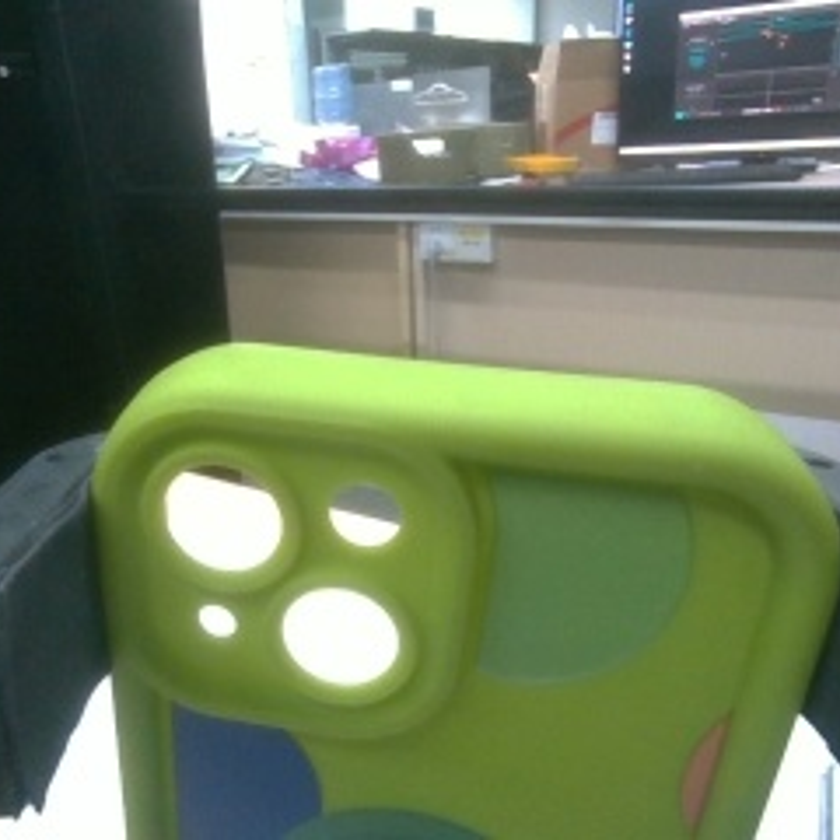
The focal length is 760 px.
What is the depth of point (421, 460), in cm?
7.6
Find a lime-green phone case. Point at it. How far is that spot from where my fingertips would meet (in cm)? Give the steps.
Where the fingertips would meet: pixel (413, 465), depth: about 11.2 cm
Lime-green phone case: pixel (505, 663), depth: about 8.3 cm
Ahead = object depth - fingertip depth = 8.3 - 11.2 = -2.9 cm
Right of the fingertips: about 0.8 cm
Down from the fingertips: about 2.0 cm
Total distance = sqrt(ahead^2 + right^2 + down^2) = sqrt((-2.9)^2 + 0.8^2 + 2.0^2) = 3.6 cm
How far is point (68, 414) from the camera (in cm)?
155.7
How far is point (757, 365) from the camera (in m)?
1.451
